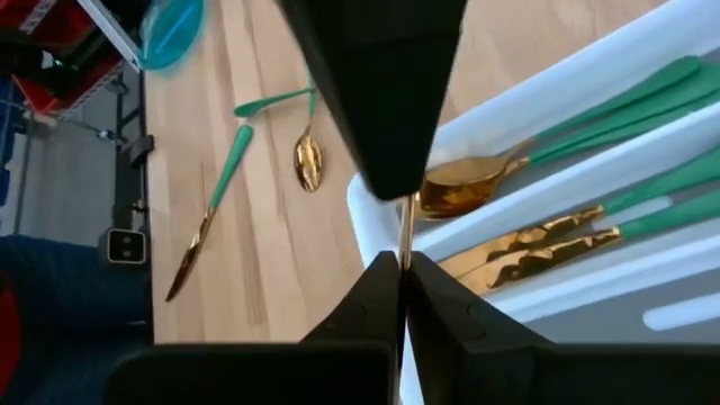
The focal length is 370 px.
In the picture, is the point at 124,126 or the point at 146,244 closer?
the point at 146,244

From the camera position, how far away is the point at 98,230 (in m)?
2.246

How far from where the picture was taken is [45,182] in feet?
9.299

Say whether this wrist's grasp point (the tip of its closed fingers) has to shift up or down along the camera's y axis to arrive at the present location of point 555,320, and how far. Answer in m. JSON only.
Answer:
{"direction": "down", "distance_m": 0.054}

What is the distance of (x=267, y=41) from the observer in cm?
43.8

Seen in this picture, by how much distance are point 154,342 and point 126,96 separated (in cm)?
257.8

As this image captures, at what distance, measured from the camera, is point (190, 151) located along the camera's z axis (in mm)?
469

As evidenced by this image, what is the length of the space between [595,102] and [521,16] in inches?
3.94

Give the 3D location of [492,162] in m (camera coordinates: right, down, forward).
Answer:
(0.091, -0.029, 0.253)

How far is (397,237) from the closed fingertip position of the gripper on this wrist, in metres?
0.181

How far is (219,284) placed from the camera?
15.40 inches

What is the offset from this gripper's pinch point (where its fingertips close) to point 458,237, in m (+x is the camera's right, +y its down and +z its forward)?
(0.056, 0.005, 0.142)

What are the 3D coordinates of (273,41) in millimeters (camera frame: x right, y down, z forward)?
(-105, -195, 432)

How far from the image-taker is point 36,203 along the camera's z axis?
2.842 meters

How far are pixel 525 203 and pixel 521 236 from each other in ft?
0.089

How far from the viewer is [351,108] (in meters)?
0.072

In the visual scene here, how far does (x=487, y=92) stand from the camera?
0.938 feet

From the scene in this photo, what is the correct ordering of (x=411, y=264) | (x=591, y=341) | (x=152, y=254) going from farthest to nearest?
(x=152, y=254) → (x=591, y=341) → (x=411, y=264)

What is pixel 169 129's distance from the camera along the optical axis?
506mm

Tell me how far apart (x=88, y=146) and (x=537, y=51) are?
313.1 cm

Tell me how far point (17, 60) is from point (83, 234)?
2125 mm

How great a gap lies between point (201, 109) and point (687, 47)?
1.585 ft

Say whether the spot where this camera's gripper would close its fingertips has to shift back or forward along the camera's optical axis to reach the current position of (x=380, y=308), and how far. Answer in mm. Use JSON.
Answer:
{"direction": "back", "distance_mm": 39}

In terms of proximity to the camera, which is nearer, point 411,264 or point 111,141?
point 411,264

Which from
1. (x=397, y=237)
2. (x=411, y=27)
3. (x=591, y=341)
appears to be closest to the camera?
(x=411, y=27)

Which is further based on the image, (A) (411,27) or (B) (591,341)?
(B) (591,341)

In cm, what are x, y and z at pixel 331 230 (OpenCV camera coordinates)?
(-2.8, 2.3, 33.3)
